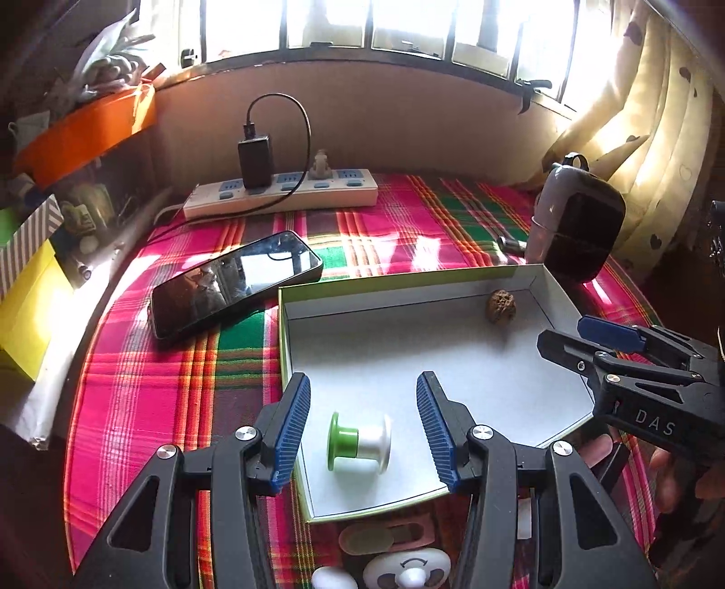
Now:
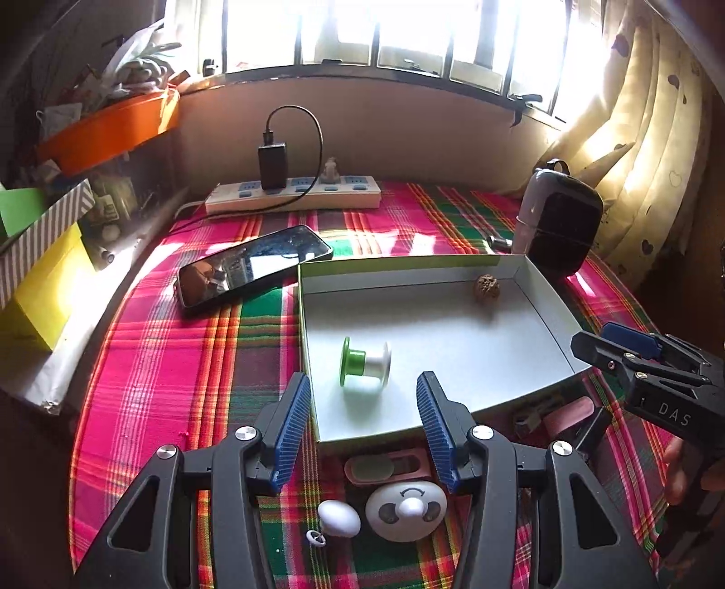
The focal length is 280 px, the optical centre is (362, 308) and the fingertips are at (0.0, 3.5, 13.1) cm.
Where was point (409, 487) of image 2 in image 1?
[410, 557]
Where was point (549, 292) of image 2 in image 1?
[568, 305]
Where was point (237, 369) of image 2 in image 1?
[216, 415]
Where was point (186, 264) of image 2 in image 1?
[161, 283]
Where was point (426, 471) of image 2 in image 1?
[429, 538]
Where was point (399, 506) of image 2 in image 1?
[399, 576]
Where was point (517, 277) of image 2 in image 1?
[533, 288]
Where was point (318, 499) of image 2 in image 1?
[312, 561]
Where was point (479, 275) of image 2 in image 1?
[493, 291]
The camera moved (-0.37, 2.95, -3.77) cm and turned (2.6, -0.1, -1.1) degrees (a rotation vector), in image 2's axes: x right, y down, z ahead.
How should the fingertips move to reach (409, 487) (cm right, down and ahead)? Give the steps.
Match in image 1: (410, 557)
Lens distortion: too large to triangulate
Estimated depth ~ 12.5 cm
Right of the camera ~ 2.5 cm
Down from the camera ~ 9.5 cm
From the fingertips = (right, down, depth) - fingertips = (2.5, 9.5, 12.5) - (0.0, 3.5, 13.1) = (2.5, 6.0, -0.6) cm
If I closed now, would that point be between the fingertips? no
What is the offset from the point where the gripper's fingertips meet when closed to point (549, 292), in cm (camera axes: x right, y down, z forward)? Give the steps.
Match in image 1: (568, 305)
Lens distortion: too large to triangulate
Estimated depth ~ 23.5 cm
Right of the camera ~ 18.8 cm
Down from the camera ~ -1.6 cm
From the fingertips = (right, down, depth) - fingertips = (18.8, -1.6, 23.5) - (0.0, 3.5, 13.1) = (18.8, -5.1, 10.4) cm
If I closed now, would that point be between the fingertips? no
